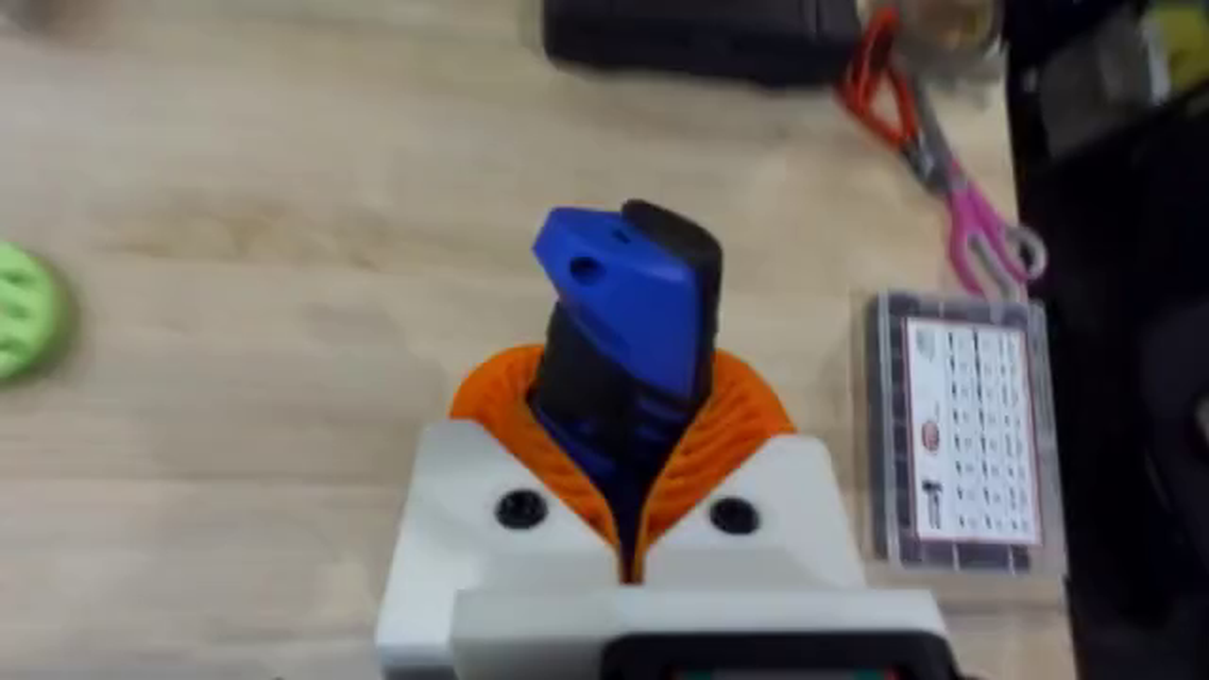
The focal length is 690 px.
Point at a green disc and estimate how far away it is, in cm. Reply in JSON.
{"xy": [31, 299], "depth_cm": 40.1}
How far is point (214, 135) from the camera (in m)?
0.462
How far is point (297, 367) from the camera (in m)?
0.444
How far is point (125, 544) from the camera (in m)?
0.404
